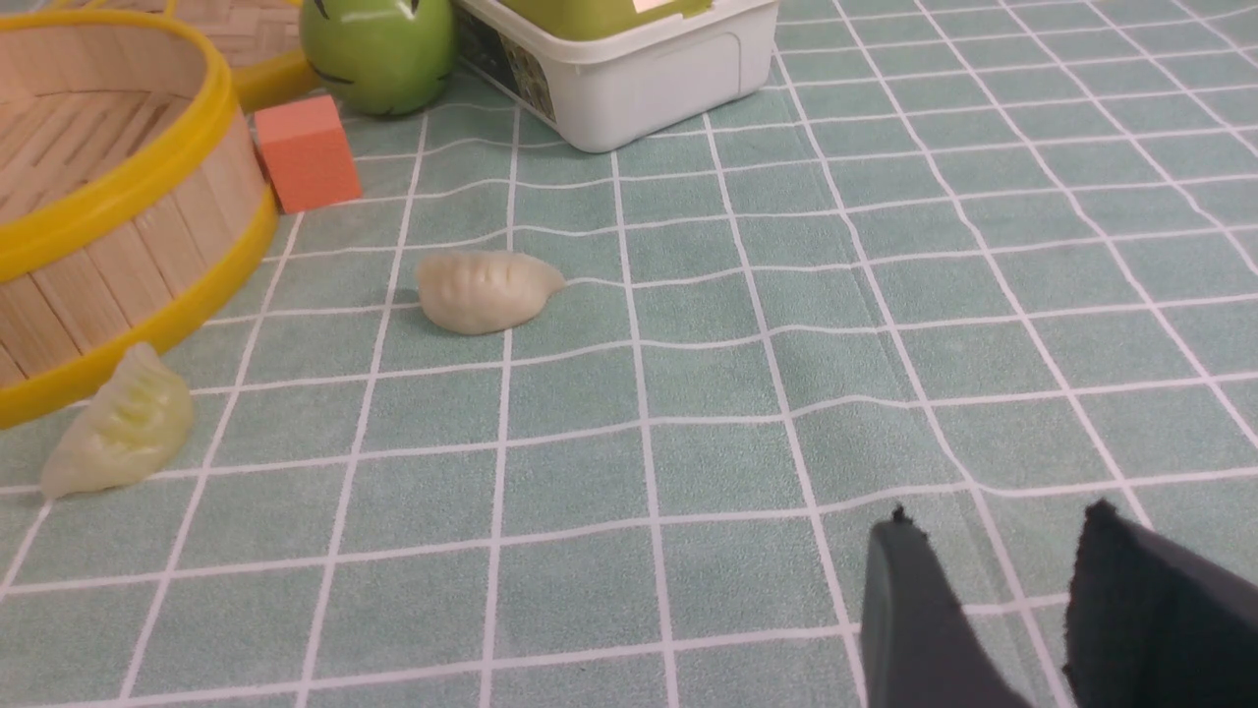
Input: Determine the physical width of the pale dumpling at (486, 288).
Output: 1.2 inches
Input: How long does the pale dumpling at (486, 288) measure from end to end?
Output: 2.0 inches
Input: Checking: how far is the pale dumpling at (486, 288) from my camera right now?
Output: 12.9 inches
